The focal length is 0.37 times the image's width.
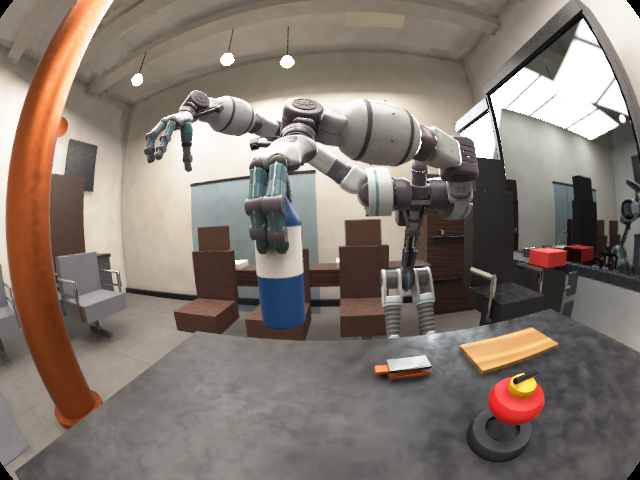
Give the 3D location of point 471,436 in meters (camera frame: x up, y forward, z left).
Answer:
(-0.275, 0.196, -0.212)

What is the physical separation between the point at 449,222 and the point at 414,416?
2.615 m

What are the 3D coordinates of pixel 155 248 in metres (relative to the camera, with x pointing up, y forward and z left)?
(-0.150, 3.438, 2.902)

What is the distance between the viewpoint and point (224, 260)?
201.3cm

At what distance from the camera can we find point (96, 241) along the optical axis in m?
2.857

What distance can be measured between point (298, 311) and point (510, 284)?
161.9 centimetres

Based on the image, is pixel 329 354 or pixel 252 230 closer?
pixel 252 230

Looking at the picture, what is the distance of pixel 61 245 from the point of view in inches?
79.91

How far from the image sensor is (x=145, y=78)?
268.1cm

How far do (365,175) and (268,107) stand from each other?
2936 mm

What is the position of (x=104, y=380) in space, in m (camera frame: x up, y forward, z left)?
(-1.155, 1.086, 1.771)

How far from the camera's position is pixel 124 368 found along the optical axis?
1336 mm

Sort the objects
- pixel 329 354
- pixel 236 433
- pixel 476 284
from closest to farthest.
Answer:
pixel 236 433
pixel 329 354
pixel 476 284

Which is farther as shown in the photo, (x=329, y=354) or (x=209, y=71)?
(x=209, y=71)

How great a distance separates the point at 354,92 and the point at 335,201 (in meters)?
1.699

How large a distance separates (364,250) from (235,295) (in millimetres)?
1244

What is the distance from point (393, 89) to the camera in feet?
9.586

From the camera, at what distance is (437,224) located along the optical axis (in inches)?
97.40

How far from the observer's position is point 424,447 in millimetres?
213

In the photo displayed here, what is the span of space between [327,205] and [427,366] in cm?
284.9

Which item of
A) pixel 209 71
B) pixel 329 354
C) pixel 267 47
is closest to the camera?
pixel 329 354

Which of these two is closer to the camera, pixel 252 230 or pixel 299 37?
pixel 252 230

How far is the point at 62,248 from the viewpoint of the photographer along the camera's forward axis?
6.721 feet
